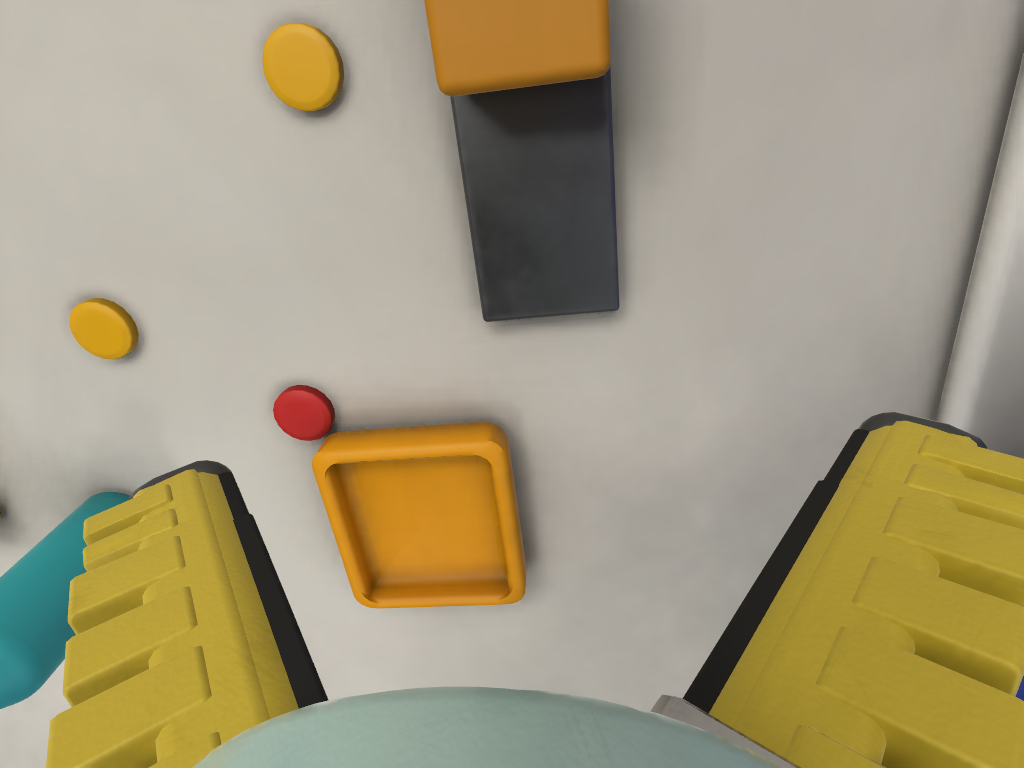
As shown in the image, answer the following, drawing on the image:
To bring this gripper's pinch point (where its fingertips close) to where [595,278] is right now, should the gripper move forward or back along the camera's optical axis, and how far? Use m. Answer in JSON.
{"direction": "forward", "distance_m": 0.117}

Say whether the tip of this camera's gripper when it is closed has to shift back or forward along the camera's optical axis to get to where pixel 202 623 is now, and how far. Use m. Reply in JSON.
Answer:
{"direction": "back", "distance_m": 0.040}

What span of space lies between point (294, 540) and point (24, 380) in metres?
0.149

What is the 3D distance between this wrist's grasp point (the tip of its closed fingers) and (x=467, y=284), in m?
0.149

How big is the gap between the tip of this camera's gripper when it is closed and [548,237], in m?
0.137

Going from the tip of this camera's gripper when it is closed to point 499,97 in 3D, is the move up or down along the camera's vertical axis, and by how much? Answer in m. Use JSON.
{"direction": "up", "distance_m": 0.123}

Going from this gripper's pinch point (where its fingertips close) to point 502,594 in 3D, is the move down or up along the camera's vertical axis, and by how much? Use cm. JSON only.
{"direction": "down", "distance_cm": 8.3}

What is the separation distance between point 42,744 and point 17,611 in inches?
11.11

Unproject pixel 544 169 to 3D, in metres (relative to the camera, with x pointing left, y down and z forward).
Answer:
(-0.012, -0.078, 0.215)

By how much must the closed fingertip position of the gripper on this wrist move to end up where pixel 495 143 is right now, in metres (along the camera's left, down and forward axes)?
(0.010, -0.110, 0.097)

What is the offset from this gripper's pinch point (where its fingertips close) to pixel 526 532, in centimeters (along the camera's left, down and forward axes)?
(-0.4, 5.4, 19.1)

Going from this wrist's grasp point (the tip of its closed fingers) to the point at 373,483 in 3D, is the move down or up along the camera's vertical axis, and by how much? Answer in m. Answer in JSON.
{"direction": "down", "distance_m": 0.025}

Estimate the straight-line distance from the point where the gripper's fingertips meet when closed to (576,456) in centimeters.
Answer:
17.0

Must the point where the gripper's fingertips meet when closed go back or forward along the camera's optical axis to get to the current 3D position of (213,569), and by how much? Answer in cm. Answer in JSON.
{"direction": "back", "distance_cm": 3.1}

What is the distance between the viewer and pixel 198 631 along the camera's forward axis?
75mm

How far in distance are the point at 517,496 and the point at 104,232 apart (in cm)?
21.6

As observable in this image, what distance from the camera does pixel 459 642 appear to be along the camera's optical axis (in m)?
0.349

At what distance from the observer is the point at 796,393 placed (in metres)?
0.261

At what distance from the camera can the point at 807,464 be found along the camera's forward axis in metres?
0.277

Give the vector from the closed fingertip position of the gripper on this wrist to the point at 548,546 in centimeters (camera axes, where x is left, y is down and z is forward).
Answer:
(-1.5, 6.2, 19.5)
